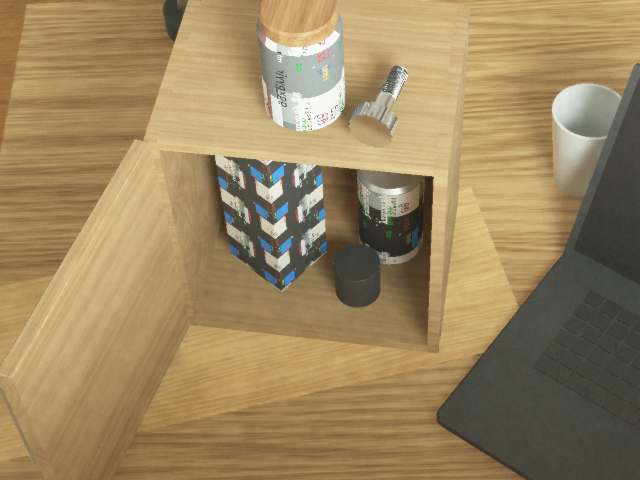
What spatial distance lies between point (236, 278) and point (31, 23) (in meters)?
0.485

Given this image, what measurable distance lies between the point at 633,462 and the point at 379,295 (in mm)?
298

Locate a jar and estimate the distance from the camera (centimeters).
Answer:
(301, 62), 103.6 centimeters

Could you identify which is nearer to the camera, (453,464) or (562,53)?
(453,464)

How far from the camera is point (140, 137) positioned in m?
1.495

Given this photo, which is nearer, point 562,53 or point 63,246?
point 63,246

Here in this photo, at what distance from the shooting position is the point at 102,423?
1.170m

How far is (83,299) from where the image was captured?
3.481ft

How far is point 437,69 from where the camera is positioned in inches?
45.04

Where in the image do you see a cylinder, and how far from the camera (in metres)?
(357,275), 1.292 metres

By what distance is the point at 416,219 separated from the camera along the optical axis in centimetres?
130.8

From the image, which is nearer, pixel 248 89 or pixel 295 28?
pixel 295 28

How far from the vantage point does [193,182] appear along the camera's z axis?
125.6 cm

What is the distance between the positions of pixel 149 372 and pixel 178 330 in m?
0.065

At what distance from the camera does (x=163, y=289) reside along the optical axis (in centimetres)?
123.1

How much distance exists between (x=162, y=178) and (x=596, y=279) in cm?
46.8

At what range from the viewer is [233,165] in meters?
1.230

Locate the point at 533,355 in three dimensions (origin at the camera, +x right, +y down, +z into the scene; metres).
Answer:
(0.209, 0.113, 1.285)

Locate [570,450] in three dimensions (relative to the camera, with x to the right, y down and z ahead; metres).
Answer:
(0.233, 0.195, 1.221)
